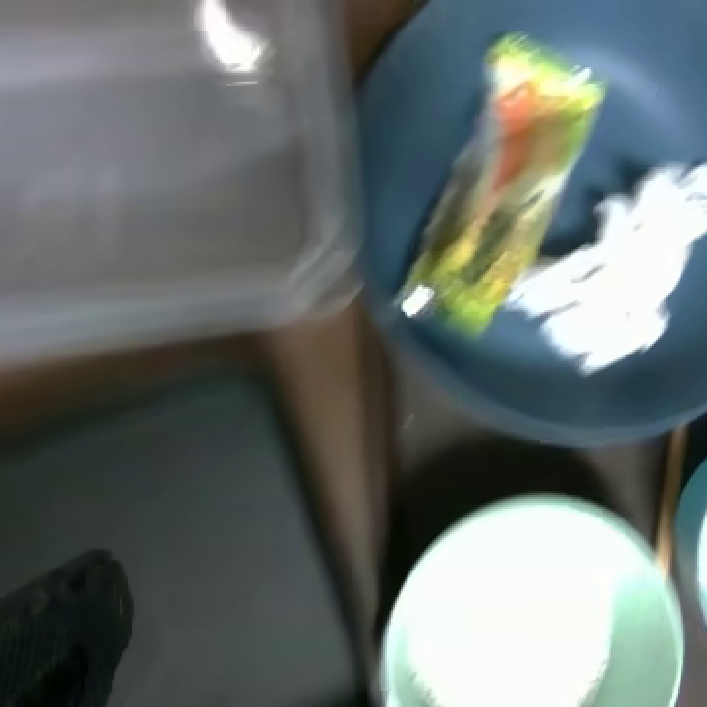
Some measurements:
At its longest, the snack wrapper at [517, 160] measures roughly 13 cm.
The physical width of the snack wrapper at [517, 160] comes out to 5 cm.
